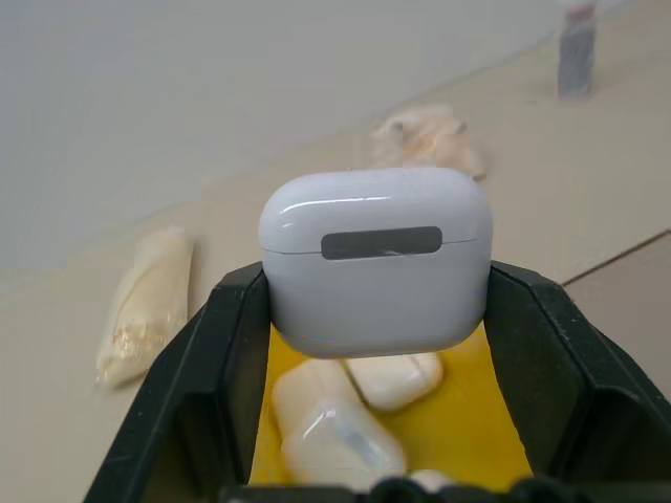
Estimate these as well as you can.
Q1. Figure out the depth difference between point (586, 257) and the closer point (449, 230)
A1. 17.1 cm

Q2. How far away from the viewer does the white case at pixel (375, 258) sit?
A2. 8.4 cm

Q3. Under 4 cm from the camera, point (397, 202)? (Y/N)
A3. N

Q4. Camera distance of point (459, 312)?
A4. 8.8 cm

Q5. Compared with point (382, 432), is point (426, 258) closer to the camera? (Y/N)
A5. Y

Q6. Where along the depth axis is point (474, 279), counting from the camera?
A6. 8.6 cm

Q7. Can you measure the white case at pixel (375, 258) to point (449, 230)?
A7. 1.6 cm

